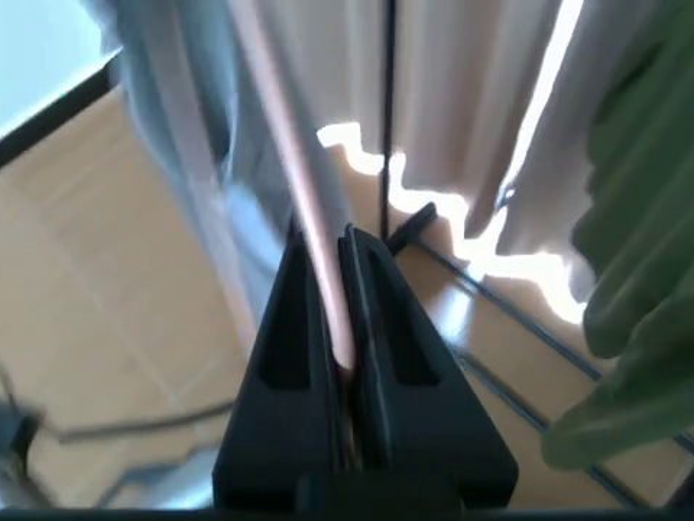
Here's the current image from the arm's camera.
Quick one: depth of the spot at x=532, y=381?

roughly 38.1 inches

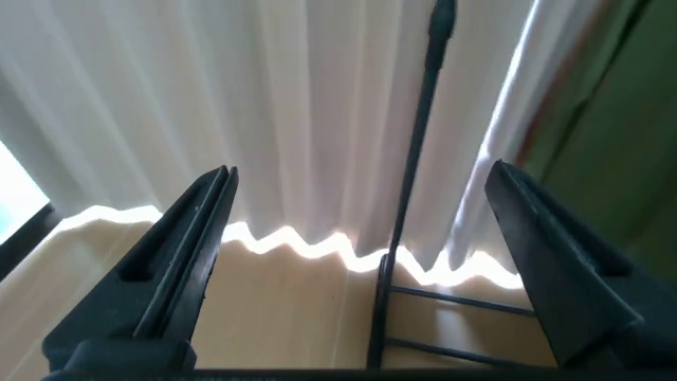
Quick one: depth of the spot at x=261, y=150?

roughly 38.6 inches

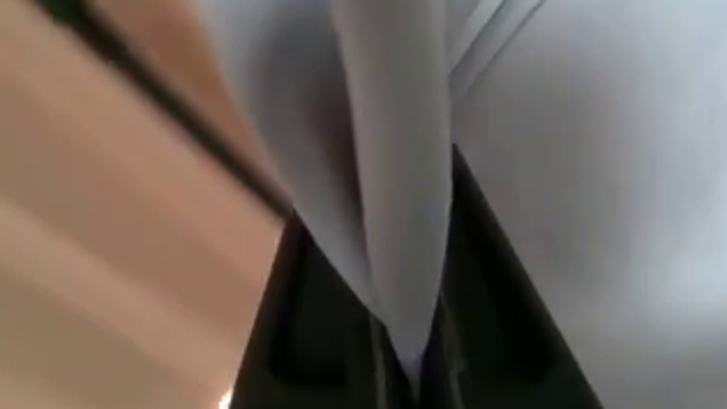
Quick one: depth of the spot at x=181, y=301?

roughly 41.4 inches

